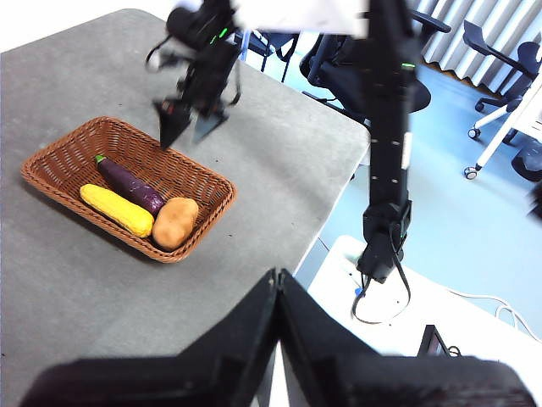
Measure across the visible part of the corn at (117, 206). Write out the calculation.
Real size ≈ 3.4 cm
Endpoints: (110, 218), (123, 199)
Size in pixels = √((123 - 110)² + (218 - 199)²) = 23 px
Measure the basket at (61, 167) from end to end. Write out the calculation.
Real size ≈ 27.7 cm
Endpoints: (56, 140), (208, 229)
Size in pixels = √((208 - 56)² + (229 - 140)²) = 176 px
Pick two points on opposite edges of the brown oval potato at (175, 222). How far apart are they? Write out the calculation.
Real size ≈ 5.4 cm
Endpoints: (159, 214), (190, 230)
Size in pixels = √((190 - 159)² + (230 - 214)²) = 35 px
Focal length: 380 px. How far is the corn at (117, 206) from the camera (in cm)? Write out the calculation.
Distance from the camera = focal length × real size / size in pixels = 380 × 3.4 / 23 = 56.2 cm
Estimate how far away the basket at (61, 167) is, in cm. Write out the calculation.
Distance from the camera = focal length × real size / size in pixels = 380 × 27.7 / 176 = 59.8 cm
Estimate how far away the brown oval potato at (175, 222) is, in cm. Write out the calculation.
Distance from the camera = focal length × real size / size in pixels = 380 × 5.4 / 35 = 58.6 cm
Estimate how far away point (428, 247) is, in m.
1.84
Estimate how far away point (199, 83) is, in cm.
56.0
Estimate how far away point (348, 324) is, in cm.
61.1
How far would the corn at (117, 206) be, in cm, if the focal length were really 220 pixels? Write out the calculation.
Distance from the camera = focal length × real size / size in pixels = 220 × 3.4 / 23 = 32.5 cm
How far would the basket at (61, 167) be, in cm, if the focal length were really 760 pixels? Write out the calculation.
Distance from the camera = focal length × real size / size in pixels = 760 × 27.7 / 176 = 119.6 cm
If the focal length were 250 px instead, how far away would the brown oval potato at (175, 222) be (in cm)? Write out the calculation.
Distance from the camera = focal length × real size / size in pixels = 250 × 5.4 / 35 = 38.6 cm
